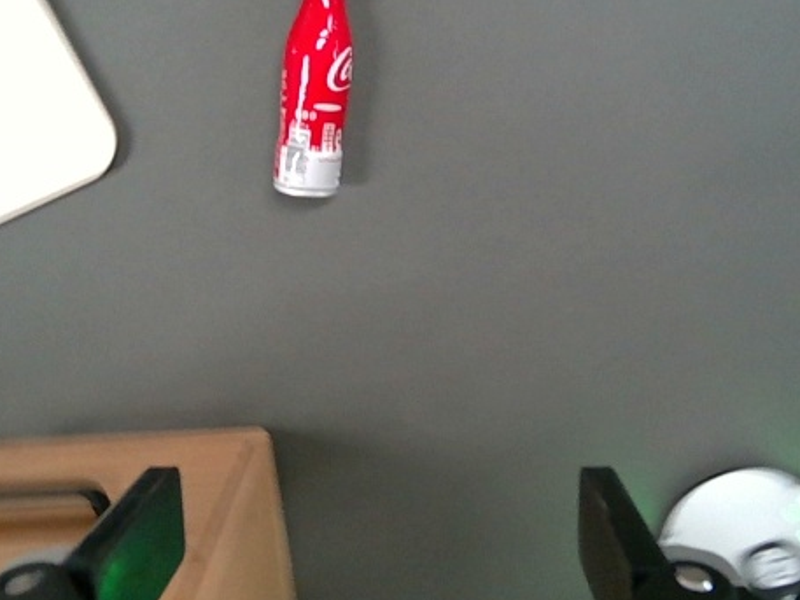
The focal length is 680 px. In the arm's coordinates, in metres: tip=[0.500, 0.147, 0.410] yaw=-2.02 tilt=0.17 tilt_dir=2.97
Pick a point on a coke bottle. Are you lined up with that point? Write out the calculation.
Coke bottle: at (321, 46)
Spot straight below the gripper: (380, 168)
Error right in the image ≈ -0.038 m
Error up in the image ≈ 0.097 m
Image right, in the arm's axes = (cos(yaw), sin(yaw)) = (cos(-2.02), sin(-2.02)) = (-0.434, -0.901)
Image up, in the arm's axes = (-sin(yaw), cos(yaw)) = (0.901, -0.434)
Move = error right × image right + error up × image up = -0.038 × (-0.434, -0.901) + 0.097 × (0.901, -0.434) = (0.104, -0.008) m
Target = tip + move = (0.500, 0.147) + (0.104, -0.008) = (0.604, 0.139) m
Length of the move = √(0.104² + (-0.008)²) = 0.104 m
Lined up (within 0.02 m)? 0.104 ≥ 0.02, so no
